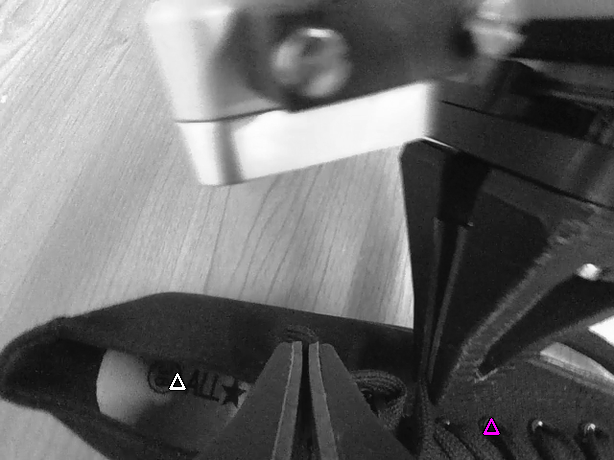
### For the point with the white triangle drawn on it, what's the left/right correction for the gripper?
left: 50 millimetres

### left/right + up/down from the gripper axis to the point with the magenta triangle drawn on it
right: 61 millimetres, down: 39 millimetres

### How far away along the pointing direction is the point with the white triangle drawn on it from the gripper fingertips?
36 millimetres

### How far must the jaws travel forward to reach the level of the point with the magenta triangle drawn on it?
13 millimetres

